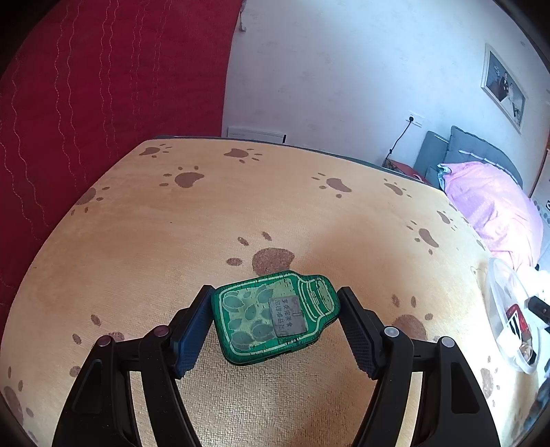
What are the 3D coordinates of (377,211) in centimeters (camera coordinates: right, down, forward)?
(14.8, -3.2, 28.1)

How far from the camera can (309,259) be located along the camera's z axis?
0.632 ft

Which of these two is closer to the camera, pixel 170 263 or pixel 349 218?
pixel 170 263

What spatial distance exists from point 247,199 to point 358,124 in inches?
55.86

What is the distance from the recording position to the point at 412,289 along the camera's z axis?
0.18 metres

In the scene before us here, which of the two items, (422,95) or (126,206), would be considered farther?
(422,95)

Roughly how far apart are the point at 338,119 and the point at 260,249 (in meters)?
1.42

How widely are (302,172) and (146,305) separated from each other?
0.28 m

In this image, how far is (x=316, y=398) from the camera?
0.10 m

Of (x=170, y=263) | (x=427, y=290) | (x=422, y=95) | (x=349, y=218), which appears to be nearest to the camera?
(x=170, y=263)

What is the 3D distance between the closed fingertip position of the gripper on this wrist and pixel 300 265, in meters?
0.06

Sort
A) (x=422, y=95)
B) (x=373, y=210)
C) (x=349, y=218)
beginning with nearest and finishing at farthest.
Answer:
(x=349, y=218)
(x=373, y=210)
(x=422, y=95)

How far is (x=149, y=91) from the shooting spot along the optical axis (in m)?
0.34

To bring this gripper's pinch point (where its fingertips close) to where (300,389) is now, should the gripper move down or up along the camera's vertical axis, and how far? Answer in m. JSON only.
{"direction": "down", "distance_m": 0.065}

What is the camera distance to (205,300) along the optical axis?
0.10m

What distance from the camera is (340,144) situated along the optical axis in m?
1.39

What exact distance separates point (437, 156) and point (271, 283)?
1.83 meters

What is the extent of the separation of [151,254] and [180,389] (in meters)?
0.12

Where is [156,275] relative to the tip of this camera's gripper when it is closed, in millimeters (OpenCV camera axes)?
(-96, 0, 20)

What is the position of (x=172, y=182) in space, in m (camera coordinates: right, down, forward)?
(-0.137, -0.068, 0.251)

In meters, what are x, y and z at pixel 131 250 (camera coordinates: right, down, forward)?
(-0.133, 0.015, 0.162)

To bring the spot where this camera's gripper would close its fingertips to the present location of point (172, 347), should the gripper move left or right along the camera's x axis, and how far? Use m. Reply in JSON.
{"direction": "left", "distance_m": 0.038}

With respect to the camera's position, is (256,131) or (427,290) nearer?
(427,290)

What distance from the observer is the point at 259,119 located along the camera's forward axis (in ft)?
4.25

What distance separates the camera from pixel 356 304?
0.09 metres

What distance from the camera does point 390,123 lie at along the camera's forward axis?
1250mm

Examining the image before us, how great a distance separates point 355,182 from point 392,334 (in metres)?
0.31
